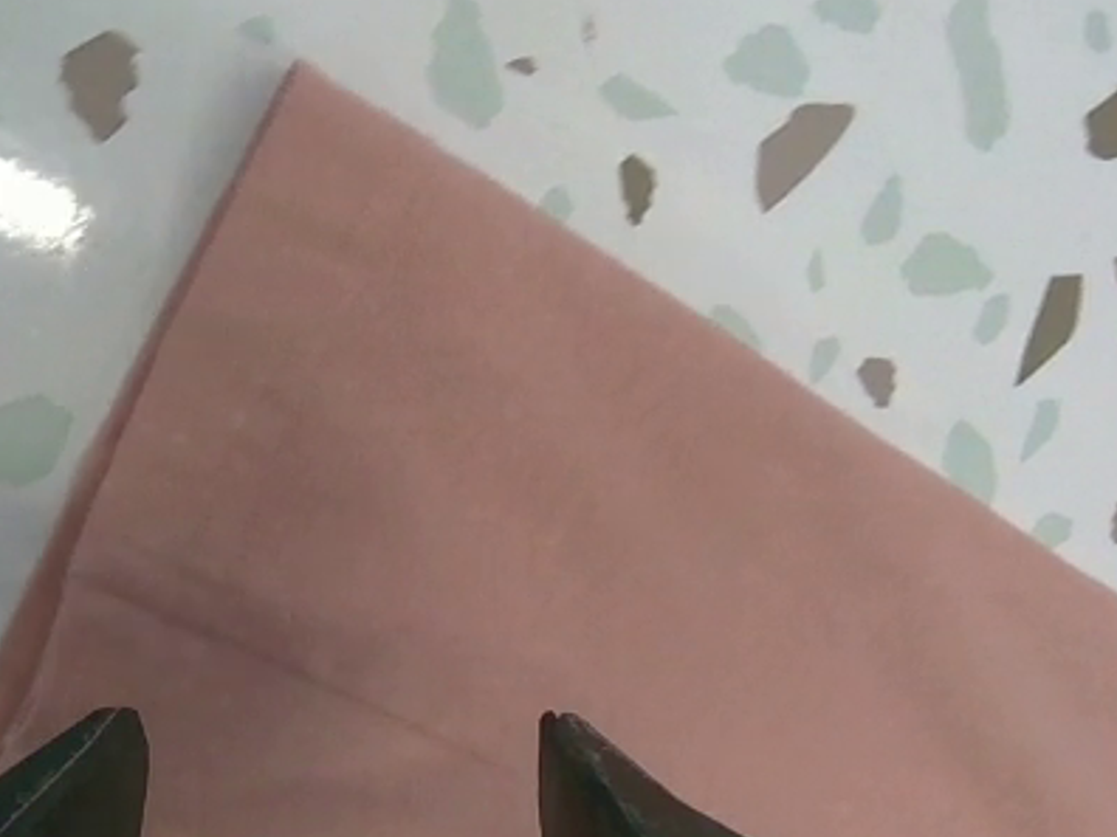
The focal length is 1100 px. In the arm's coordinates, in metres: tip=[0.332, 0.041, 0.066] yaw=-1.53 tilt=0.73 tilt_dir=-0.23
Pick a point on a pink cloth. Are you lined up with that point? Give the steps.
Pink cloth: at (441, 486)
Going straight down, the gripper lands at: (276, 640)
Offset right in the image ≈ 0.031 m
Offset up in the image ≈ 0.028 m
Image right, in the arm's axes = (cos(yaw), sin(yaw)) = (cos(-1.53), sin(-1.53)) = (0.041, -0.999)
Image up, in the arm's axes = (-sin(yaw), cos(yaw)) = (0.999, 0.041)
Move = offset right × image right + offset up × image up = 0.031 × (0.041, -0.999) + 0.028 × (0.999, 0.041) = (0.029, -0.030) m
Target = tip + move = (0.332, 0.041) + (0.029, -0.030) = (0.361, 0.011) m
Length of the move = √(0.029² + (-0.030)²) = 0.042 m
Lined up (within 0.02 m)? 0.042 ≥ 0.02, so no
